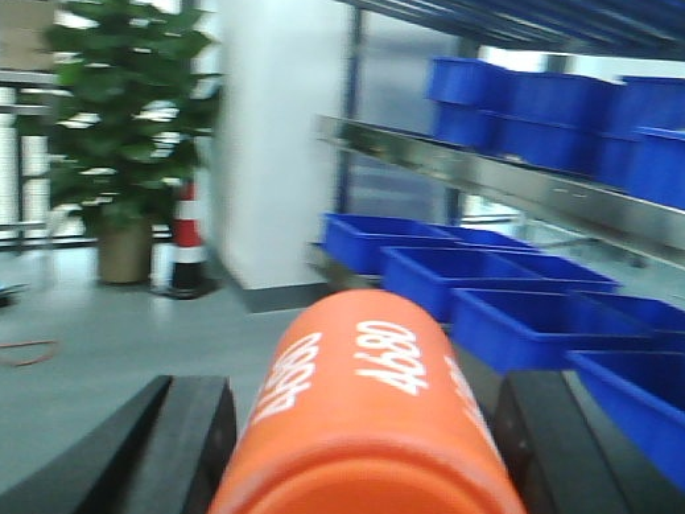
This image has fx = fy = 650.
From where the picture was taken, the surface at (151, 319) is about 98.2 inches away.
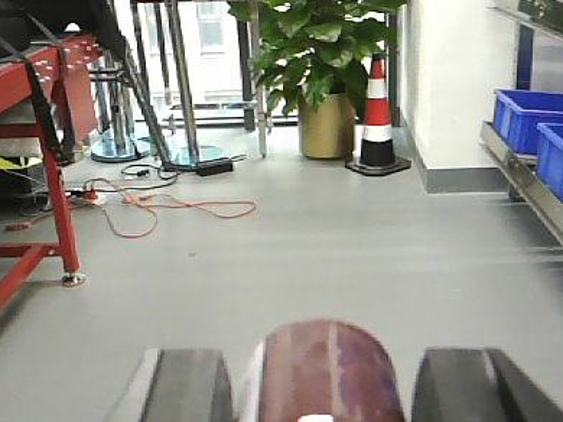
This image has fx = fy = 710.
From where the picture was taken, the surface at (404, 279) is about 89.6 inches away.
